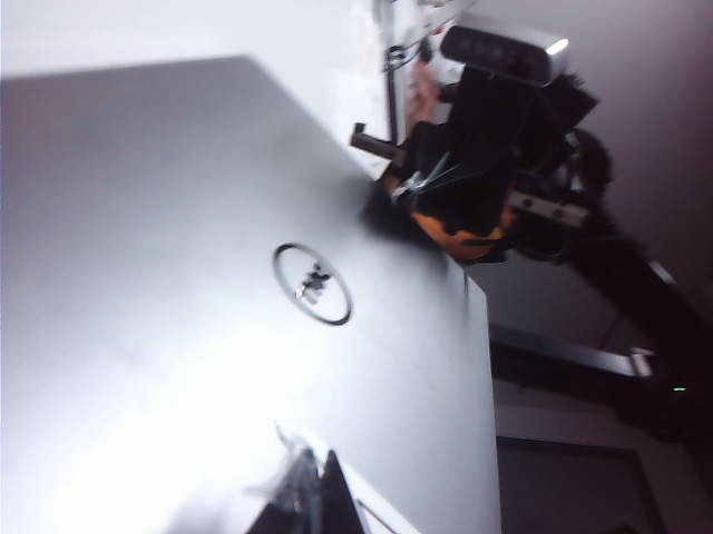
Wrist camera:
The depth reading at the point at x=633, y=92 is 1.63m.
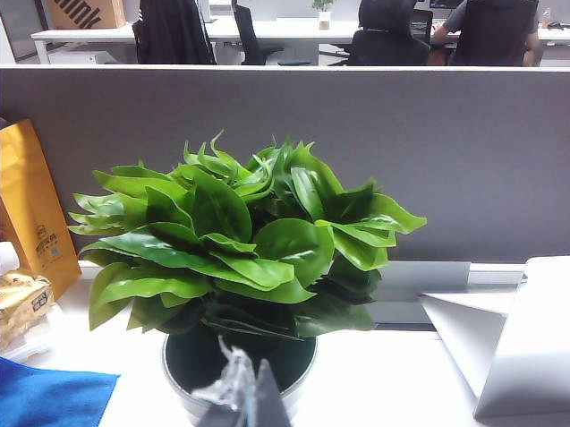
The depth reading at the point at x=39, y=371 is 0.53m.
